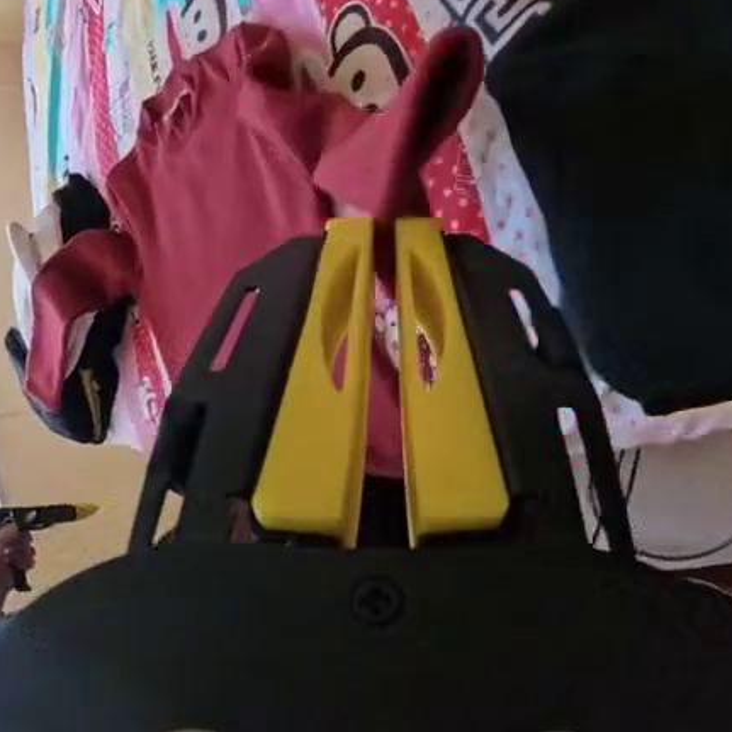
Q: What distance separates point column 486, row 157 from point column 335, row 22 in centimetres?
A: 25.2 cm
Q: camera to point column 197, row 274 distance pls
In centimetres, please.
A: 68.9 cm
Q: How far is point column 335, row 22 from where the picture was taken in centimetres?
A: 43.8 cm
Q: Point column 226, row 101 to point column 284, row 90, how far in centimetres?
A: 10.9 cm
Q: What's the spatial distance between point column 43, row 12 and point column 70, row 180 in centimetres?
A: 81.7 cm
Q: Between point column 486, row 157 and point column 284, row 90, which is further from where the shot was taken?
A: point column 284, row 90
